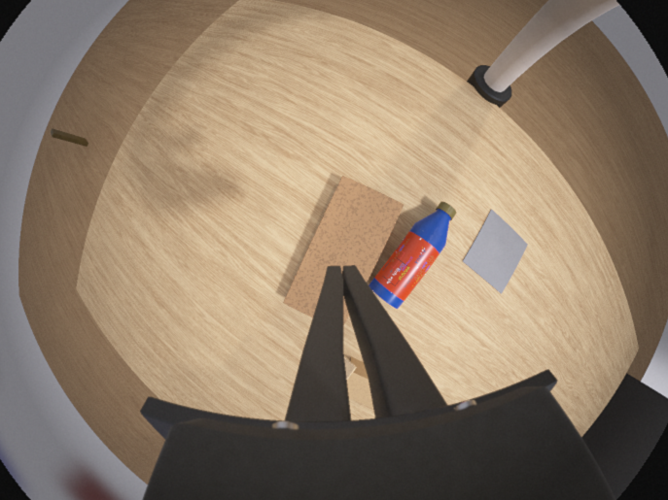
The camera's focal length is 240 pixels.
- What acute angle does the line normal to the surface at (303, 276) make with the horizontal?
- 90°
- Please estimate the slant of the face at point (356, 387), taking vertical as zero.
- 90°
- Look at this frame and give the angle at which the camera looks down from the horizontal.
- 85°
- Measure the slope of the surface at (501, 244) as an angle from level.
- 0°
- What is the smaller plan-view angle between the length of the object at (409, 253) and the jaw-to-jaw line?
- 52°
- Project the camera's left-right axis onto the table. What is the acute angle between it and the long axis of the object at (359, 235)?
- 64°
